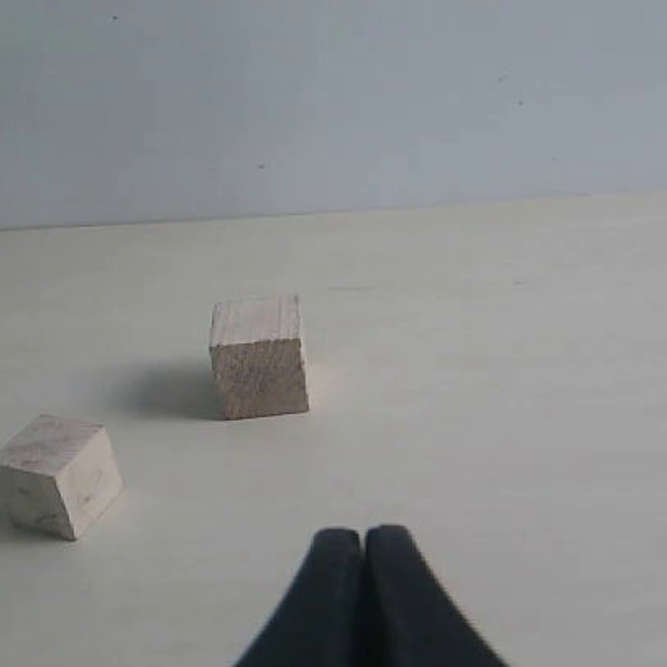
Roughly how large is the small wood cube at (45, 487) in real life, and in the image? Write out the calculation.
Physical span ≈ 6.2 cm
Edge pixels: (13, 520), (104, 429)
Span in pixels = √((104 - 13)² + (520 - 429)²) = 129 px
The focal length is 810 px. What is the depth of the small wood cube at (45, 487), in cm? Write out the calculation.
Distance = focal length × physical span / span in pixels = 810 × 6.2 / 129 = 38.9 cm
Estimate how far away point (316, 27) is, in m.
0.62
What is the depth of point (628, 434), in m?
0.42
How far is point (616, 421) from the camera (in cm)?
42.7
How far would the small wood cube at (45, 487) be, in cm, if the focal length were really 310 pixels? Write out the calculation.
Distance = focal length × physical span / span in pixels = 310 × 6.2 / 129 = 14.9 cm
